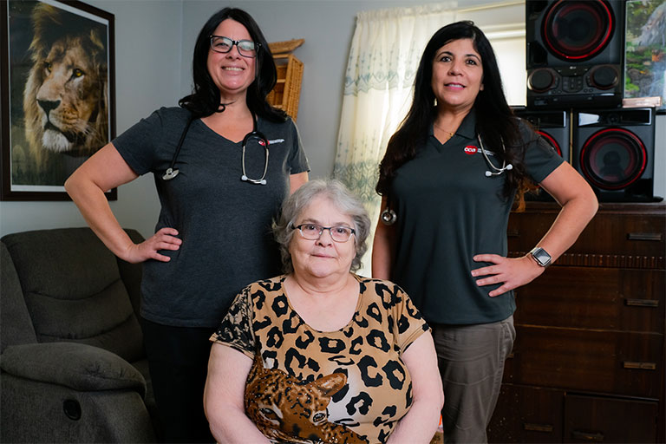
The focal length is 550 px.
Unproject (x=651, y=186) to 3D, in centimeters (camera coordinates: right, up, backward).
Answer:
(129, 15, -223)

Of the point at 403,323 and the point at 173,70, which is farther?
the point at 173,70

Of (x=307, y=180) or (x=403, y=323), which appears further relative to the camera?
(x=307, y=180)

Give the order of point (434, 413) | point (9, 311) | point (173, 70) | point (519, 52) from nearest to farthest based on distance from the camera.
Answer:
point (434, 413) → point (9, 311) → point (519, 52) → point (173, 70)

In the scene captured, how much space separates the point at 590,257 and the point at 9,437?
2.31m

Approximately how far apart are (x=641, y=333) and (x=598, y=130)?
0.83m

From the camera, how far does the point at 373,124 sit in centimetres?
309

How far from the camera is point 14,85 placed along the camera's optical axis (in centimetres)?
246

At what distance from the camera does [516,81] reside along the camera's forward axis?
2.96 meters

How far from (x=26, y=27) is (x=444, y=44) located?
6.57 ft

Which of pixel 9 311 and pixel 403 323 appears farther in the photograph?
pixel 9 311

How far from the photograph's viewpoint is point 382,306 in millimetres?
1386

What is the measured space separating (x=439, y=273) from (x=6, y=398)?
5.22 ft

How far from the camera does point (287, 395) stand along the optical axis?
1.26 metres

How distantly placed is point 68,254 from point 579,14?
2.33 meters

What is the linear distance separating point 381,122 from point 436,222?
1.71m

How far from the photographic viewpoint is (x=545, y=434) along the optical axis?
232 centimetres

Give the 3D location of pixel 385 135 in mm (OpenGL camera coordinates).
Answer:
(290, 476, -3049)

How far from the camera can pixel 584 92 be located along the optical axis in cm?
221

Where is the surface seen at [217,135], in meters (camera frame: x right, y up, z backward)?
(-0.31, 0.23, -1.50)

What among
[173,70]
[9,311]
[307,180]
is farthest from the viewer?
[173,70]

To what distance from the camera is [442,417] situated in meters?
1.56

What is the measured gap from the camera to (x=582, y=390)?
2281mm
